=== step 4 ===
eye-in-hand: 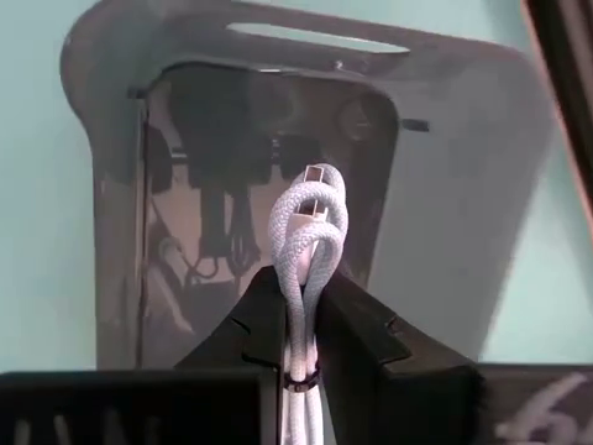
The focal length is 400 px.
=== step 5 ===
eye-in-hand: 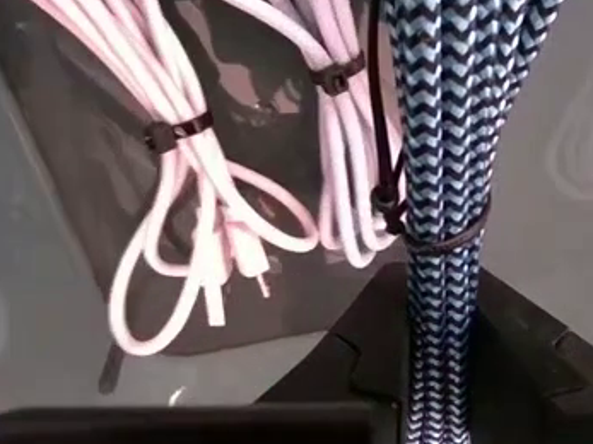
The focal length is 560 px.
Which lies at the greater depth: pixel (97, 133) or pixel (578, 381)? Pixel (97, 133).
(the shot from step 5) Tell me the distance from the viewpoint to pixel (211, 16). Around 14.2 cm.
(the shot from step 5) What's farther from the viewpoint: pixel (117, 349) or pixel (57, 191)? Pixel (117, 349).
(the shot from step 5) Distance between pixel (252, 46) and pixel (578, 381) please Around 11.7 cm.
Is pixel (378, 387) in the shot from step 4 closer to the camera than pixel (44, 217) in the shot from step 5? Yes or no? Yes.
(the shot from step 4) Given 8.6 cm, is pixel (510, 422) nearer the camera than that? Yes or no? Yes.
